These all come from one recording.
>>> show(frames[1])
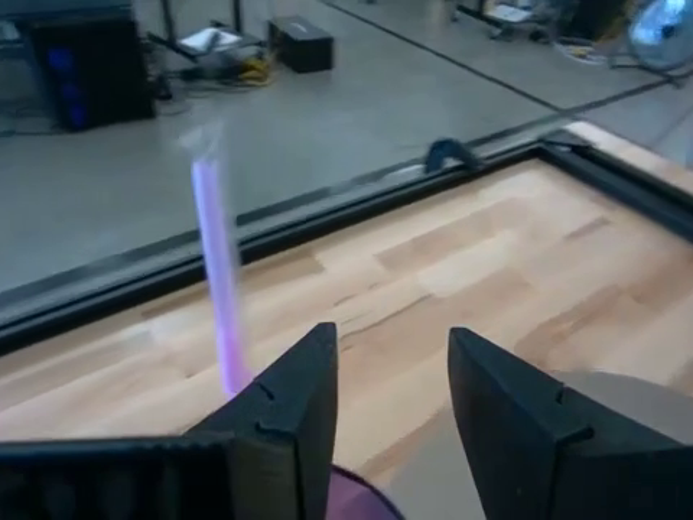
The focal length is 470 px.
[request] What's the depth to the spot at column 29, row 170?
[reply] About 2100 mm
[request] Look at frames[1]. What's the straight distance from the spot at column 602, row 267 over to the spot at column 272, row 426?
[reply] About 523 mm
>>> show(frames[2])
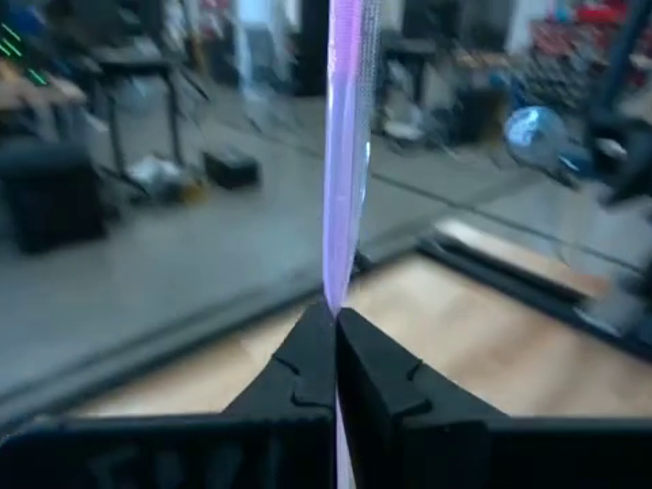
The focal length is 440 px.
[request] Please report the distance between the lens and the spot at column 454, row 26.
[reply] About 4339 mm
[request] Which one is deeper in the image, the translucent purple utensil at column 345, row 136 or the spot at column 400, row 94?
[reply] The spot at column 400, row 94
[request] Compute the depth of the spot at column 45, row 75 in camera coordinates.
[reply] About 2490 mm
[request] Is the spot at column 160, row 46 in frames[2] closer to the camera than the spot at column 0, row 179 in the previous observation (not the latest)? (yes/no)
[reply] No
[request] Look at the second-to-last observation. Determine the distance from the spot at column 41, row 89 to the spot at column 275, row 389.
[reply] About 2815 mm
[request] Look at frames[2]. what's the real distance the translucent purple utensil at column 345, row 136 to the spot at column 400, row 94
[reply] About 5088 mm
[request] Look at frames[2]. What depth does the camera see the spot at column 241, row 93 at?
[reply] About 5081 mm
